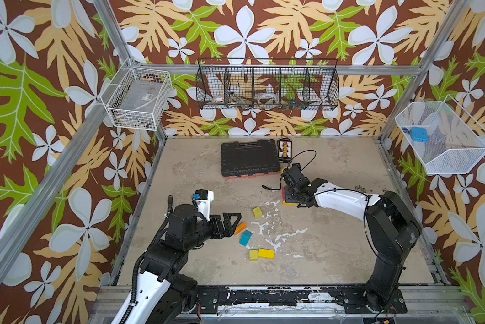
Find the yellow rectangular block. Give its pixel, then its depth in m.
(268, 254), 0.844 m
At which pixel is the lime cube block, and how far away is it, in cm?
(257, 211), 93.2 cm
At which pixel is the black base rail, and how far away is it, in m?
(200, 298), 0.755 m
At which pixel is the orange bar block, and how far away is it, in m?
(241, 227), 0.891 m
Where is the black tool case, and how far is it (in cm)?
(259, 158), 110.1 cm
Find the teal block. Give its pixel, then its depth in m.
(246, 235), 0.873 m
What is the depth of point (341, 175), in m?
1.096
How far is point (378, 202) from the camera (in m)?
0.528
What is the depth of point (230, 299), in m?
0.761
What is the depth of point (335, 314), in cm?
73.6
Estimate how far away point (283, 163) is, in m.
1.122
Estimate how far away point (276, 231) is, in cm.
91.1
